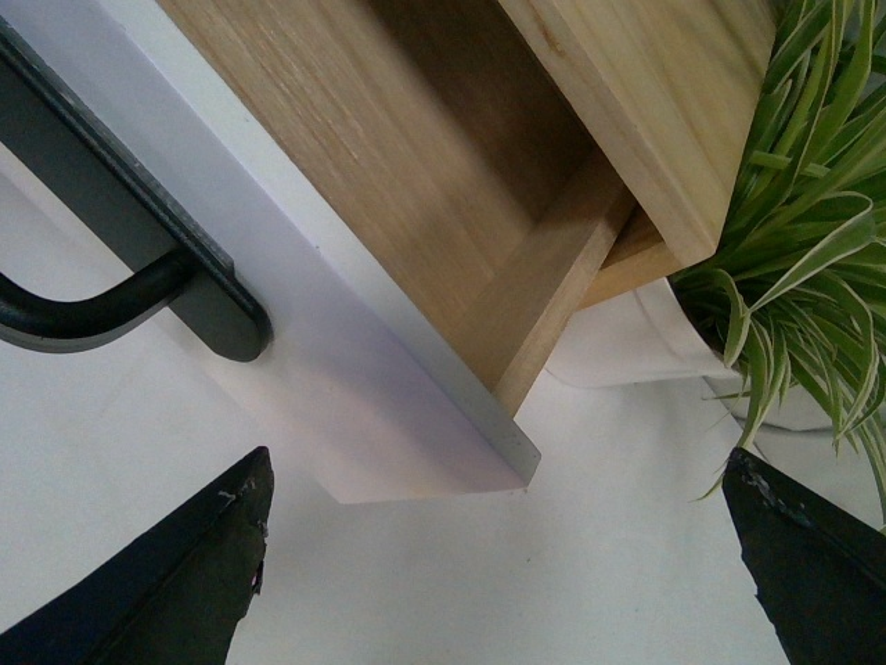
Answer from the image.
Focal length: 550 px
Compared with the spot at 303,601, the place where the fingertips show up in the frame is higher.
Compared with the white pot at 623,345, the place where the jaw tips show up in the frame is lower.
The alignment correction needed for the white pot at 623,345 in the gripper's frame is 4.3 inches to the right and 4.5 inches down.
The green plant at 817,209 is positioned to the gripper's right.
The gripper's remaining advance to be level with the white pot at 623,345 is 9.2 inches.
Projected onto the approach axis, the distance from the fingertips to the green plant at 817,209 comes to 7.8 inches.
